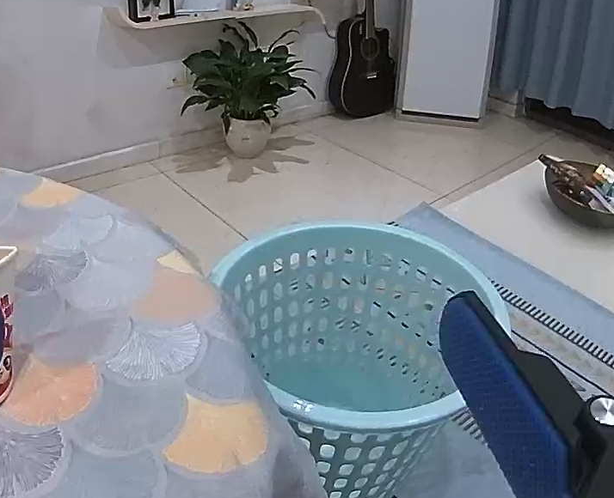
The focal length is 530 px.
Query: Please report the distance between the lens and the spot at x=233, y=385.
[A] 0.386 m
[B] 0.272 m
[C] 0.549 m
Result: B
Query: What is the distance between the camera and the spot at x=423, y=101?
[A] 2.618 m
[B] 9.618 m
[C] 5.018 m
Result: A
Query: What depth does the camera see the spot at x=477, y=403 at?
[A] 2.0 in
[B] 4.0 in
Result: B
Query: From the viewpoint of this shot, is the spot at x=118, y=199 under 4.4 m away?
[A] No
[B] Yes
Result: B
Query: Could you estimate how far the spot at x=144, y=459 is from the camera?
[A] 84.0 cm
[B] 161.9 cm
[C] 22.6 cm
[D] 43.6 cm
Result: C
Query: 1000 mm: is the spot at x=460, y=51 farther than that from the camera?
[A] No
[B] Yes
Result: B
